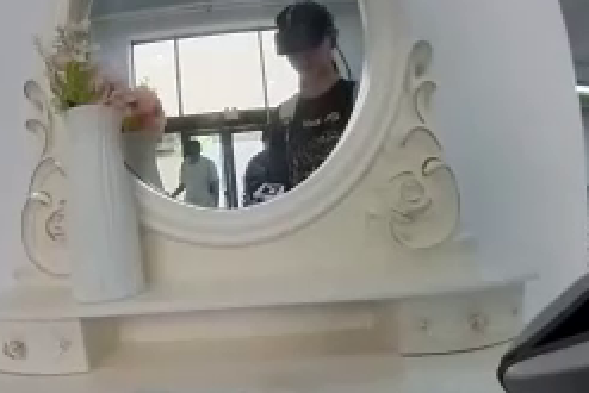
### Can the hand, opened 4 cm, get around the white vase at (x=98, y=203)? Answer yes or no.
No

